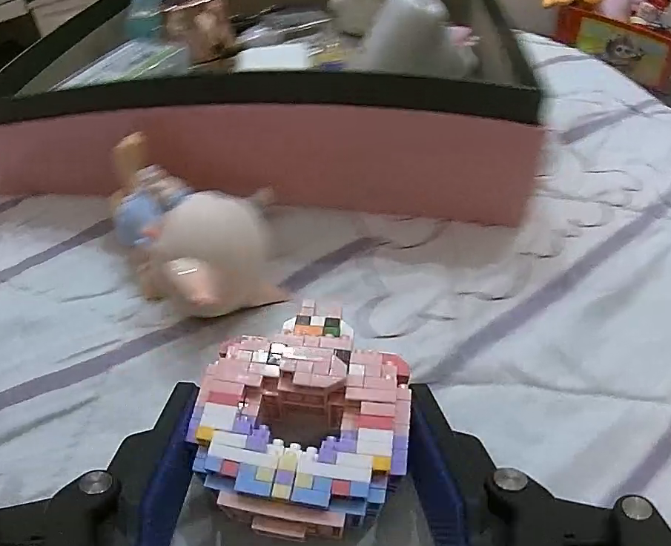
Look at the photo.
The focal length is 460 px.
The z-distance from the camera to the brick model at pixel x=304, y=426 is 4.3 inches.
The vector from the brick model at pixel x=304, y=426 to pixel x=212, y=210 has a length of 2.7 inches.
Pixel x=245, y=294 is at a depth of 5.6 inches.
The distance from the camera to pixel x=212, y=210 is 5.3 inches.
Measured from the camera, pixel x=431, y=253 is 6.5 inches away.
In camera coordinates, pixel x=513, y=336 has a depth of 5.5 inches.
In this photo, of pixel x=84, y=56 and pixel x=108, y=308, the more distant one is pixel x=84, y=56.
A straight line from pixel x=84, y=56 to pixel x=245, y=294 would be 9.9 inches long.
